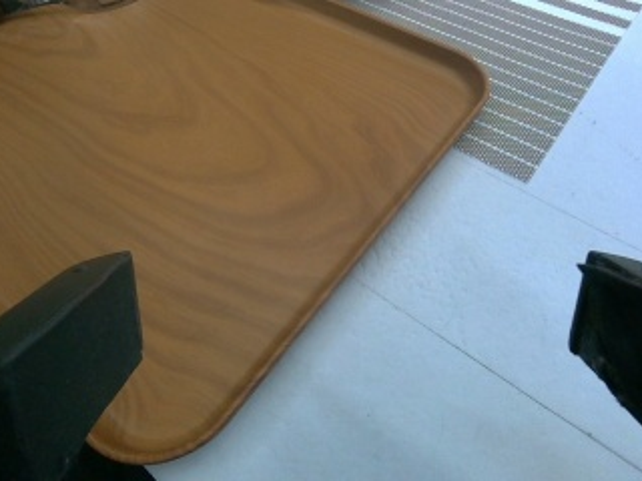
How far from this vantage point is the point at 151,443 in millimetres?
157

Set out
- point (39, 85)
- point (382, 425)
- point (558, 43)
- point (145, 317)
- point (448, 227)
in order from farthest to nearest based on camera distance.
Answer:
point (558, 43) > point (39, 85) > point (448, 227) > point (145, 317) > point (382, 425)

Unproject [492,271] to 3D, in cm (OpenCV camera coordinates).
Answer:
(7.7, 1.4, 19.6)

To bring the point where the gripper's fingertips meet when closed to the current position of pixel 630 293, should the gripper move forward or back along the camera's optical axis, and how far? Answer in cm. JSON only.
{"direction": "back", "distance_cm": 3.4}

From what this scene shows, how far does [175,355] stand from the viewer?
0.174 m

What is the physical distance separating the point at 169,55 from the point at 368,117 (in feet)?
0.444

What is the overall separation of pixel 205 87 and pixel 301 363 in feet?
0.570

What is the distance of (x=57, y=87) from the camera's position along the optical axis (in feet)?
0.850

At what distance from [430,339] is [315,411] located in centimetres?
5.5

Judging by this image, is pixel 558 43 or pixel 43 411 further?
pixel 558 43

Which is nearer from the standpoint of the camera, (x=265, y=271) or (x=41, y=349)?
(x=41, y=349)

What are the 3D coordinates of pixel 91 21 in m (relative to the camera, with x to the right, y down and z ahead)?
(-0.158, -0.151, 0.295)

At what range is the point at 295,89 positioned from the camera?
254 millimetres

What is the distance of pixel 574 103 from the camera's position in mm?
254

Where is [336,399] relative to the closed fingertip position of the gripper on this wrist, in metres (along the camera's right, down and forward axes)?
(-0.001, 0.055, 0.055)

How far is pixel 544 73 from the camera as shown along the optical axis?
0.878 ft

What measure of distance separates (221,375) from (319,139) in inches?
5.13

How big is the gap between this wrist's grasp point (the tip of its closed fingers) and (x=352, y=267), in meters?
0.076

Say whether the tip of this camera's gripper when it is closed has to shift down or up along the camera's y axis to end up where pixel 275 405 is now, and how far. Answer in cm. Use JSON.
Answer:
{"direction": "down", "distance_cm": 5.7}

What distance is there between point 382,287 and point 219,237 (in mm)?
78

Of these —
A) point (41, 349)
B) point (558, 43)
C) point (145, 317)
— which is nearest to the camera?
point (41, 349)

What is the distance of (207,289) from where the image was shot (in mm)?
189

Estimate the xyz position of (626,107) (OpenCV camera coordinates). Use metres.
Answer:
(0.176, -0.077, 0.252)

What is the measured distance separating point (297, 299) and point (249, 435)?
5.6 cm

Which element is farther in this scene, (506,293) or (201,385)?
(506,293)

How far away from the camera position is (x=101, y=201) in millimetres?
215

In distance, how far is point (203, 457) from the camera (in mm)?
157
